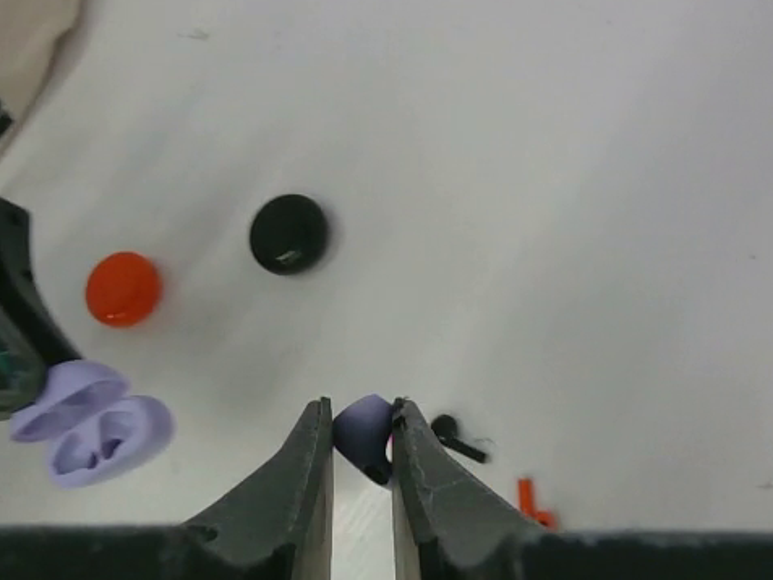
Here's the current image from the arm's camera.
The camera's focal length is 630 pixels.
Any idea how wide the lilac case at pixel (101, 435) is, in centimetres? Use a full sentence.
To grasp the lilac case at pixel (101, 435), the gripper must open about 4.5 centimetres.
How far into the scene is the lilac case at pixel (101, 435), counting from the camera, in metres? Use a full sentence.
From where the picture was taken, the lilac case at pixel (101, 435) is about 0.229 metres away.
